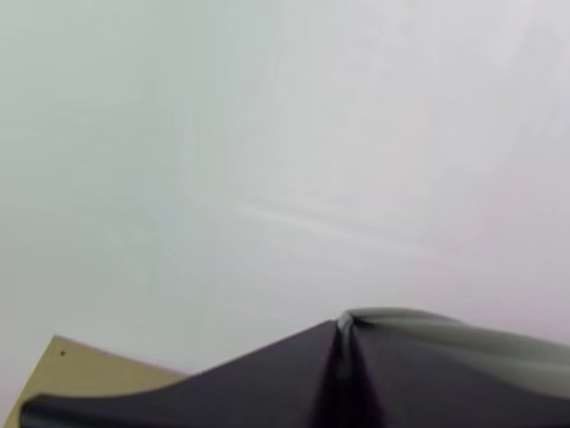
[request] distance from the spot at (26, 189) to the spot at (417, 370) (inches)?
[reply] 20.6 in
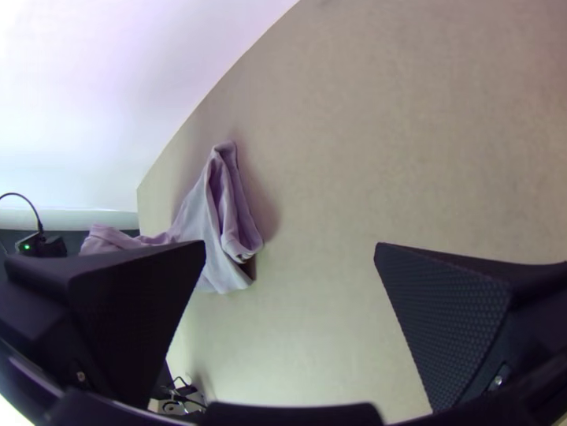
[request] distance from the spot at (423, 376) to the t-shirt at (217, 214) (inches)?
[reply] 13.1 in
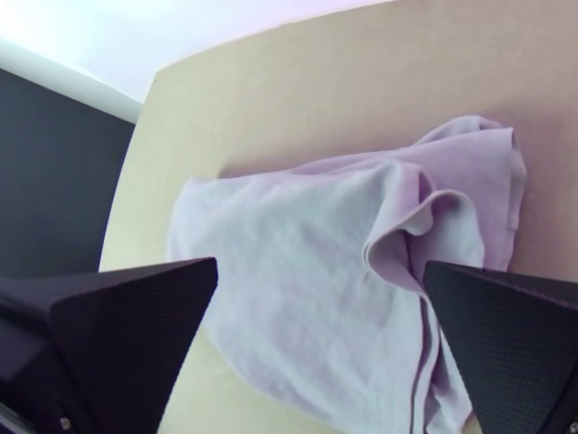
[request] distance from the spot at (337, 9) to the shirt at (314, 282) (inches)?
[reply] 10.9 in
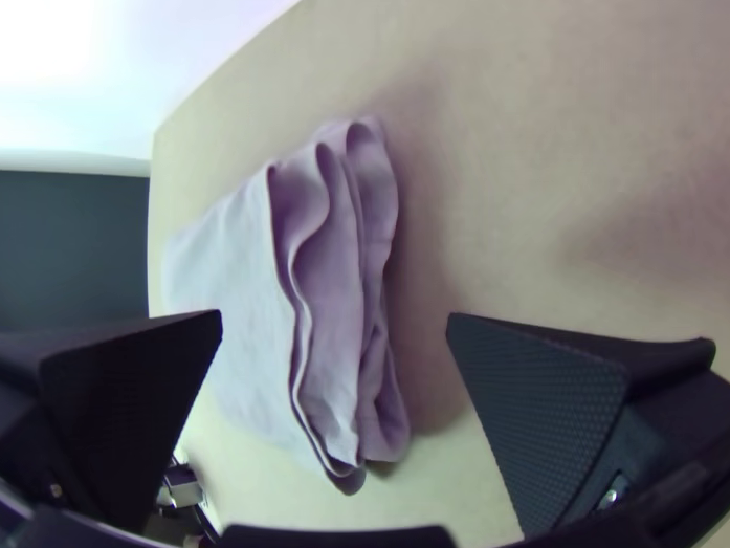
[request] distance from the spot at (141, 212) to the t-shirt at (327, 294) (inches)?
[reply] 66.5 in
